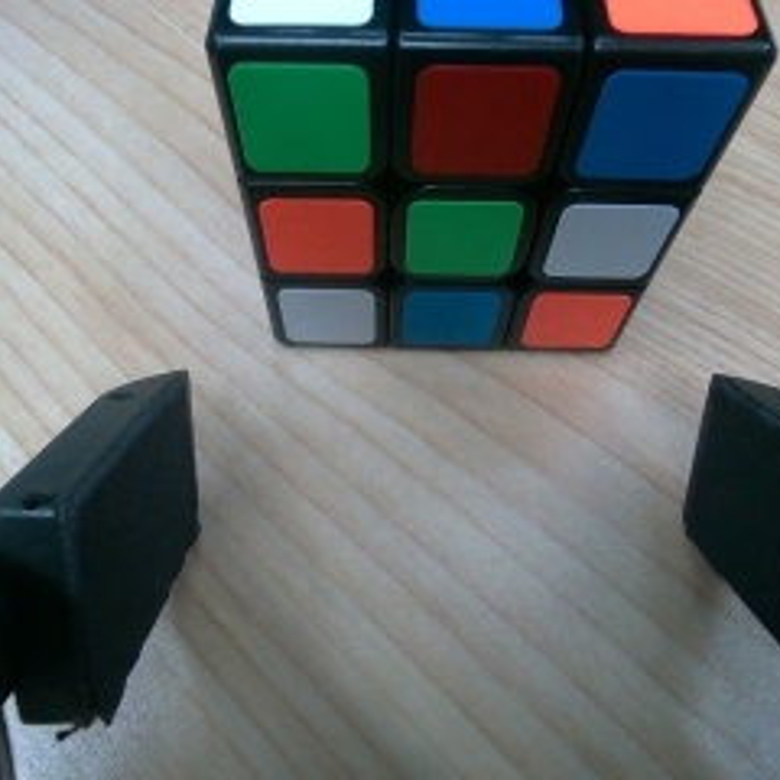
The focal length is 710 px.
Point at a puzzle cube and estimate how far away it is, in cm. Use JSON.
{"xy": [476, 141], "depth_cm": 7.0}
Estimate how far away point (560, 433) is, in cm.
10.9
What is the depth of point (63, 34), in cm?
15.7
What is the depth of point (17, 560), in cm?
6.1
